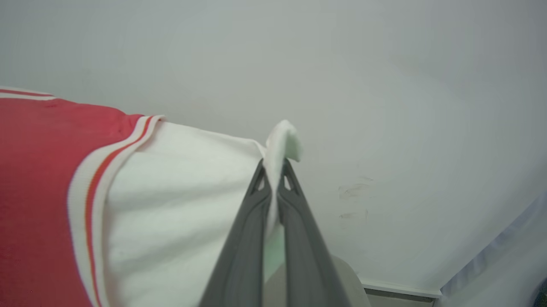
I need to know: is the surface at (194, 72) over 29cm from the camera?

Yes

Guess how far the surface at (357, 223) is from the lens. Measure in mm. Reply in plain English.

Relative to the camera, the surface at (357, 223) sits at a depth of 647mm.

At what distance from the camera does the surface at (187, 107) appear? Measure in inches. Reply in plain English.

The camera is separated from the surface at (187, 107) by 20in.

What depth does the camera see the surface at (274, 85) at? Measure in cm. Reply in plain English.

Measured from the camera, the surface at (274, 85) is 47cm away.

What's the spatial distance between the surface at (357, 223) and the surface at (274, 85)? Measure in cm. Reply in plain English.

Taking depth into account, the surface at (357, 223) and the surface at (274, 85) are 49cm apart.

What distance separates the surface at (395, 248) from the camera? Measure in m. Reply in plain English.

The camera sees the surface at (395, 248) at a depth of 0.69m.

